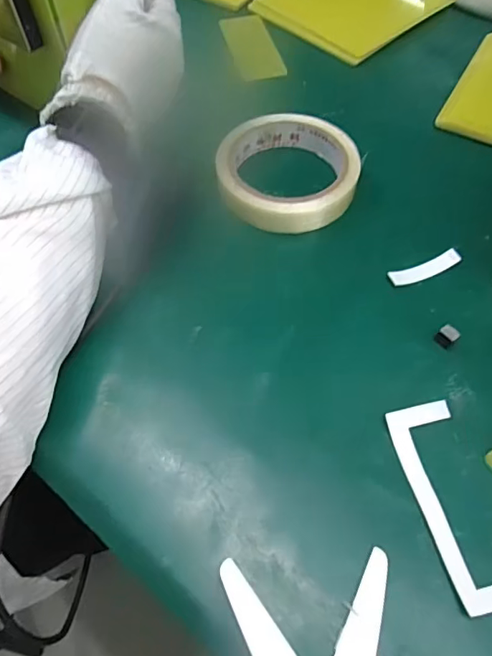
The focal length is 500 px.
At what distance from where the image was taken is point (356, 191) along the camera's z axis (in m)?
0.360

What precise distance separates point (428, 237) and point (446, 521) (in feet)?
0.609

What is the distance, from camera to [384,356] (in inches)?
11.49

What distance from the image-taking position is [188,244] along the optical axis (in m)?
0.328

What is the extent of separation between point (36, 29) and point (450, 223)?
12.03 inches

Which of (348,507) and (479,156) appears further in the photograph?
(479,156)

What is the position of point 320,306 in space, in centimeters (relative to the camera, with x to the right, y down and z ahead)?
(4.6, -1.3, 31.0)

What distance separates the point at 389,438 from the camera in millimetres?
267

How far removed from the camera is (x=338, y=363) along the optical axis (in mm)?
290

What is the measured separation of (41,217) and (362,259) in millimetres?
195

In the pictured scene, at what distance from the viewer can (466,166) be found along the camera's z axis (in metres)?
0.379

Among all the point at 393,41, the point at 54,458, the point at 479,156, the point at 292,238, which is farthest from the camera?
the point at 393,41

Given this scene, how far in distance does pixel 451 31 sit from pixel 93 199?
383mm

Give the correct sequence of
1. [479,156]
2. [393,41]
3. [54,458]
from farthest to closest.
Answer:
[393,41] → [479,156] → [54,458]

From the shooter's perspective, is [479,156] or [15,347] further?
[479,156]

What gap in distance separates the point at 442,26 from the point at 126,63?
32.0 cm

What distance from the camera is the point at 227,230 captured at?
1.098 feet

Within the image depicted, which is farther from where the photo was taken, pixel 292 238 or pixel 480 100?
pixel 480 100

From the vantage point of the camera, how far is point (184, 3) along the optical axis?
47.9cm

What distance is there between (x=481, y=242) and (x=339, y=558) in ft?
0.737

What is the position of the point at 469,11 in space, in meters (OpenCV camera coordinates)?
(0.211, -0.299, 0.477)

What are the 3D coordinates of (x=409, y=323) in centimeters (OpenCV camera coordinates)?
(9.8, -0.3, 30.4)

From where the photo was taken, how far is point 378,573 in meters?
0.231
